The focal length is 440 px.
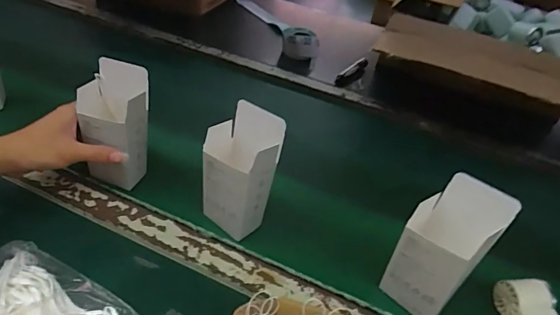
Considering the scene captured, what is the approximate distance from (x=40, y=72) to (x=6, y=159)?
322 mm

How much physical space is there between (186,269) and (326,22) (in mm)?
877

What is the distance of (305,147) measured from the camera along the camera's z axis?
77.7 centimetres

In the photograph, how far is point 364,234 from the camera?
604 mm

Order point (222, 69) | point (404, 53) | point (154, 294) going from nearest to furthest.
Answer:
point (154, 294)
point (404, 53)
point (222, 69)

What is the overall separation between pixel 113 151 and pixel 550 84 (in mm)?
697

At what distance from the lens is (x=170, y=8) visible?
0.947 meters

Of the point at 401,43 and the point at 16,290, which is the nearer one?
the point at 16,290

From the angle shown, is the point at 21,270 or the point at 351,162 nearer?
the point at 21,270

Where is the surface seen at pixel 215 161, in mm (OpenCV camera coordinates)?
(-70, 5, 473)

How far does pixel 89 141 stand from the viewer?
503 mm

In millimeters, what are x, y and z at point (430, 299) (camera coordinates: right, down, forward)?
(148, 141, 448)

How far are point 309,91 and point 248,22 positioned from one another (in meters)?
0.322

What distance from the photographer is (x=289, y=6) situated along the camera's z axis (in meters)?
1.152

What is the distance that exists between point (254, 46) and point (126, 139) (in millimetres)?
634

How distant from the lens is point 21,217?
485 mm

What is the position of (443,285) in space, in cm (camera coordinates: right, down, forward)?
(15.5, 12.3, 43.6)

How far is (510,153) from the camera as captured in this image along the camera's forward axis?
2.494ft

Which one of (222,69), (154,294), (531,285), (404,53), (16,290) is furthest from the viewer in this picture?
(222,69)

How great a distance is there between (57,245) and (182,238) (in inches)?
5.53

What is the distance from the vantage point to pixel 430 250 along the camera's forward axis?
0.429 metres

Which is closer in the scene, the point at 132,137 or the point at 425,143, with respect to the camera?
the point at 132,137

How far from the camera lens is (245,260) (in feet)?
1.601
